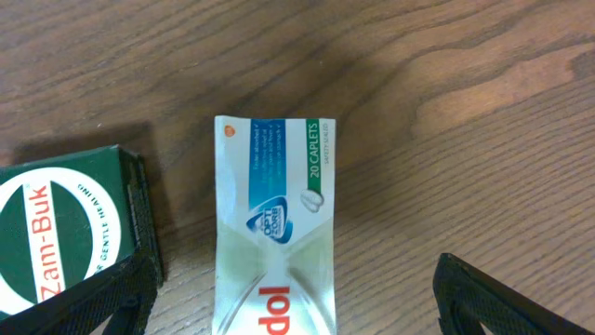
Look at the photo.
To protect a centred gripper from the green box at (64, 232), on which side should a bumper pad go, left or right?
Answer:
left
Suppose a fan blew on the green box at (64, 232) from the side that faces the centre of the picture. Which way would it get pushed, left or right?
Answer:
left
